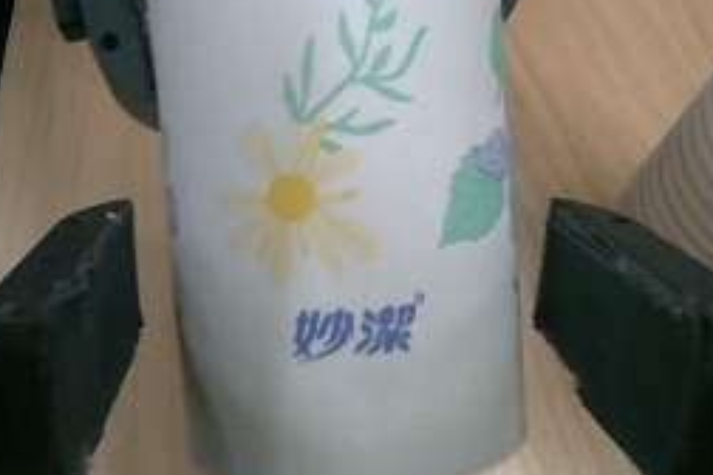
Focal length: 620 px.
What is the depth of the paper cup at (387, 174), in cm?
10.2
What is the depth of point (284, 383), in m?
0.10
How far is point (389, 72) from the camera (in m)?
0.09
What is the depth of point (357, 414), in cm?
9.9
